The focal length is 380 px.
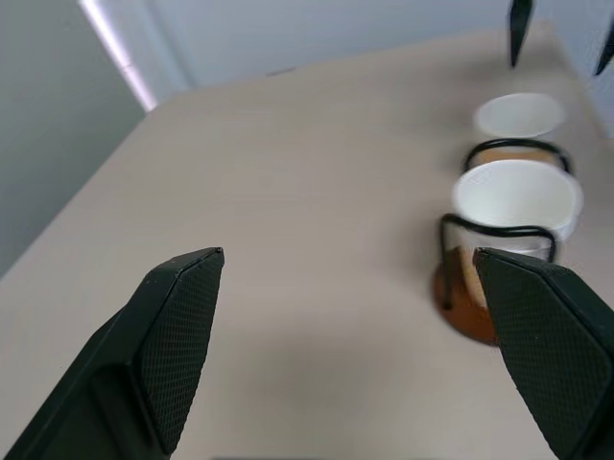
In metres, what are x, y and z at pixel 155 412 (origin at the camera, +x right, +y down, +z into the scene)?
(-0.026, 0.031, 0.064)

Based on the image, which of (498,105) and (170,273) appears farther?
(498,105)

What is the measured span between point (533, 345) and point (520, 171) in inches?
9.05

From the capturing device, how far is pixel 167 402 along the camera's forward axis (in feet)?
0.22

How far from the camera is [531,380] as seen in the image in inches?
3.07

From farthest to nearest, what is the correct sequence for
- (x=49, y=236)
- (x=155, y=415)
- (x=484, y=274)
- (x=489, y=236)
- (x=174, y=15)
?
(x=174, y=15)
(x=49, y=236)
(x=489, y=236)
(x=484, y=274)
(x=155, y=415)

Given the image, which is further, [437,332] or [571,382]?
[437,332]

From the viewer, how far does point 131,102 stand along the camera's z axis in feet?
3.18

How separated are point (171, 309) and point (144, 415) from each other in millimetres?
18

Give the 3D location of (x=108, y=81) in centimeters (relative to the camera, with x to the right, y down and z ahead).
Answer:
(-48.3, -36.6, 91.5)

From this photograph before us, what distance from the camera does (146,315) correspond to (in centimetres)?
6.5

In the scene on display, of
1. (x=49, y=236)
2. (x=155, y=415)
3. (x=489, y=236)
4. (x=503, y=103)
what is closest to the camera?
(x=155, y=415)

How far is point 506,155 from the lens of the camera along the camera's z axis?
0.28m

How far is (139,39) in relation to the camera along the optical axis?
947mm

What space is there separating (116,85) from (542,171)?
98.1 cm

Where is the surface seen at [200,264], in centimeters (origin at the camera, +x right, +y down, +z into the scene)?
(-2.4, 0.8, 8.7)

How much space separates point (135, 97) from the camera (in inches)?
38.39

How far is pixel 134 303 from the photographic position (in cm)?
6.8

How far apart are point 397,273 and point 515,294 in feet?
0.91

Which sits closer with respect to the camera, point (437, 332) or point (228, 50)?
point (437, 332)

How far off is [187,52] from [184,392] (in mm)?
1041

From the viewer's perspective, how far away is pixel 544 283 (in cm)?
7.3
